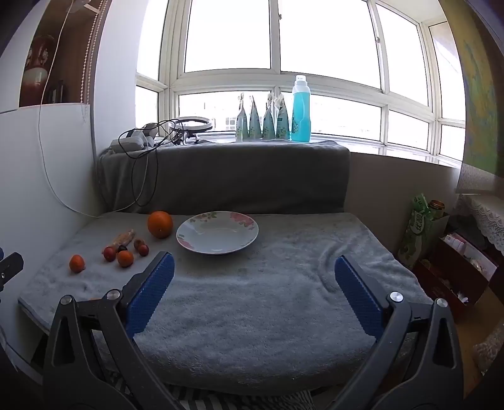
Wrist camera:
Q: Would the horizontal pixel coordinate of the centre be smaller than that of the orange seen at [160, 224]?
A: no
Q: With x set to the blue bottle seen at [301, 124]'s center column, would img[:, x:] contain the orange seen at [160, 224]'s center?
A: no
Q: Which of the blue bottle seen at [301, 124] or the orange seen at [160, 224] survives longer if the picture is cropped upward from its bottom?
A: the blue bottle
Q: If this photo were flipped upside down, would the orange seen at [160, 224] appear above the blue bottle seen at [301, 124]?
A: yes
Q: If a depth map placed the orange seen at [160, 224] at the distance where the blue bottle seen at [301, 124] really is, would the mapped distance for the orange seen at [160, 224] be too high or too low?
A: too high
